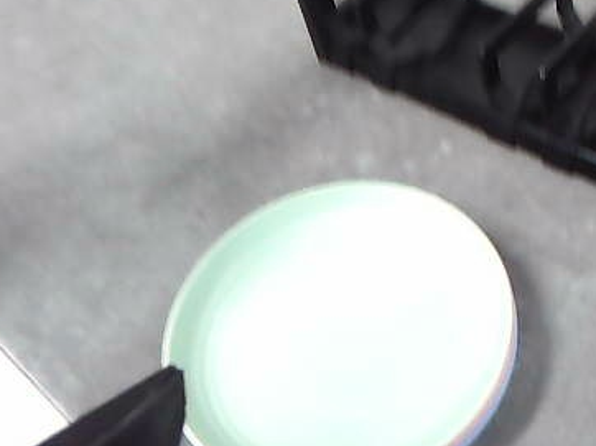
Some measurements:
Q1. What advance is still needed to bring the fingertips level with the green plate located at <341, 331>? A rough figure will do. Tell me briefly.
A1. Around 29 centimetres forward.

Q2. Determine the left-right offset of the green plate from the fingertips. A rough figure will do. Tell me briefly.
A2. About 4 centimetres left.

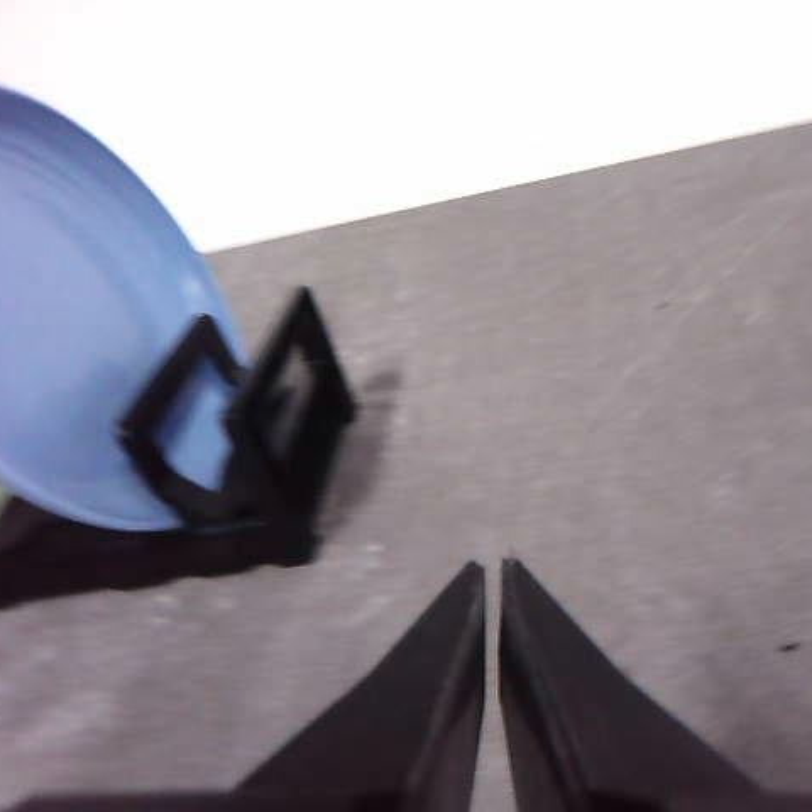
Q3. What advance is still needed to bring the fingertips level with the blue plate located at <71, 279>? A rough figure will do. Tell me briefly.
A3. Around 25 centimetres forward.

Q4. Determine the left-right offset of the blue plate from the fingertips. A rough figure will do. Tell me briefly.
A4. About 19 centimetres left.

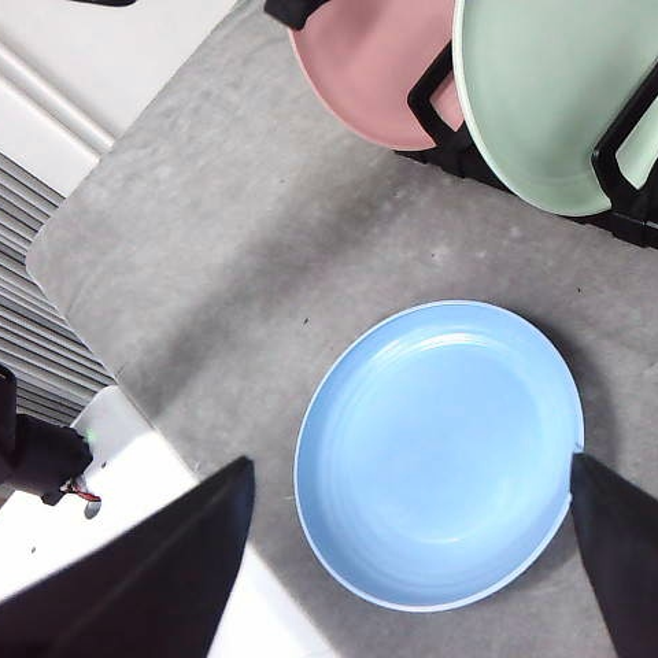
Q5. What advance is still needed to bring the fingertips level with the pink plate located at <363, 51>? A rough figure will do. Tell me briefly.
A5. Around 43 centimetres forward.

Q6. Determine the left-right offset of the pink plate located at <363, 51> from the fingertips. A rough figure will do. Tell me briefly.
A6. About 4 centimetres left.

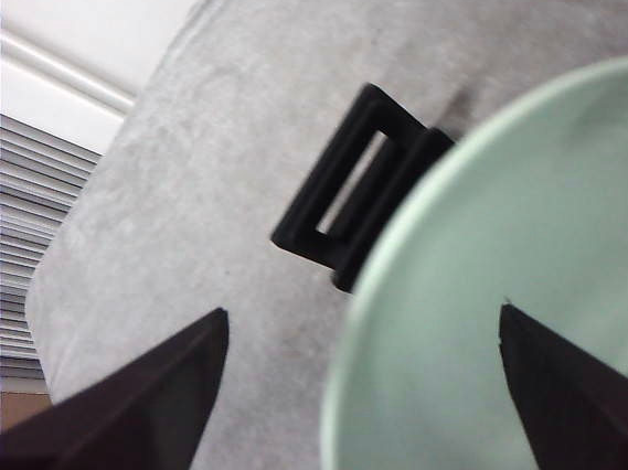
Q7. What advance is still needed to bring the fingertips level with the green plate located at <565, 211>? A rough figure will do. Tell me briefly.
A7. Around 4 centimetres forward.

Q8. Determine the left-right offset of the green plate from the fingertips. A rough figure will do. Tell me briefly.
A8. About 6 centimetres right.

